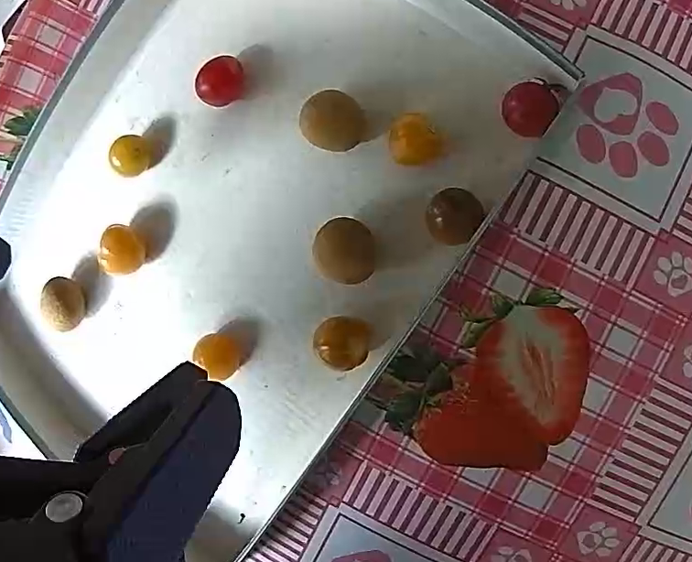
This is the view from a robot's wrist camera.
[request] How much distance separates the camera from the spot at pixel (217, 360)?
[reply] 0.244 m
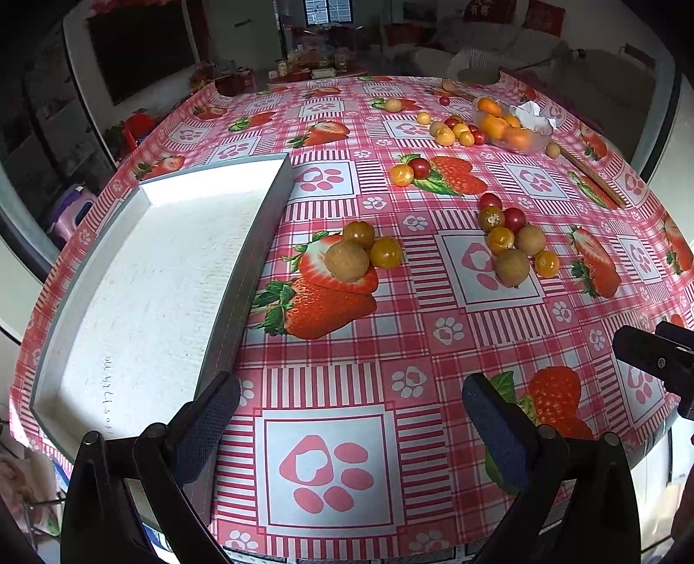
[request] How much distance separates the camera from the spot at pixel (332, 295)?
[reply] 0.172 m
